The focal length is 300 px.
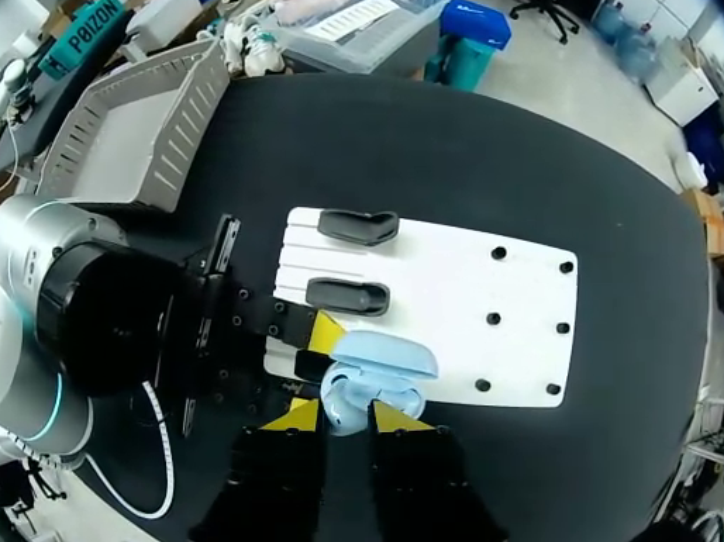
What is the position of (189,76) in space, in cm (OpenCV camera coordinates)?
(-18.9, -22.4, 24.0)

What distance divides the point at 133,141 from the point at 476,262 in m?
0.51

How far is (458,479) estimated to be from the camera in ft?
0.21

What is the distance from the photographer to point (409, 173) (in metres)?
0.29

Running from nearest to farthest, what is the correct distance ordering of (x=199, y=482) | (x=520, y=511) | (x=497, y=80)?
(x=520, y=511)
(x=199, y=482)
(x=497, y=80)

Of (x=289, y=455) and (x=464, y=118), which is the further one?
(x=464, y=118)

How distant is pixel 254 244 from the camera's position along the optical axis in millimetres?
283

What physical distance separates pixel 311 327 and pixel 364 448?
176 millimetres

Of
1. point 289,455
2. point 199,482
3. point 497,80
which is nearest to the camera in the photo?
point 289,455

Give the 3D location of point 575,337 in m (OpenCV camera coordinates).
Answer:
(0.224, 0.064, 0.246)

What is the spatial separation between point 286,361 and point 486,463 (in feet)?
0.73

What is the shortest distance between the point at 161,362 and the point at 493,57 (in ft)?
6.11

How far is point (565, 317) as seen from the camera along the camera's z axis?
0.24m

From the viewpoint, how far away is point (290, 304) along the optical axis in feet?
0.46

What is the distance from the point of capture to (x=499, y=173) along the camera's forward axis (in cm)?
28.1

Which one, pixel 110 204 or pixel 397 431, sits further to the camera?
pixel 110 204

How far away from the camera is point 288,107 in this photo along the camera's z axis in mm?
314

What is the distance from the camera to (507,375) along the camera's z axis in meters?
0.24

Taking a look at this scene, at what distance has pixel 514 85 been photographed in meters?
1.18

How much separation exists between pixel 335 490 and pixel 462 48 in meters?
1.34

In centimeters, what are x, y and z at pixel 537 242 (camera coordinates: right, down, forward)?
(18.0, -3.1, 26.6)

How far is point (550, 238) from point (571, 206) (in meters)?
0.06

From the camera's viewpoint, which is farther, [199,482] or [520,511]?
[199,482]
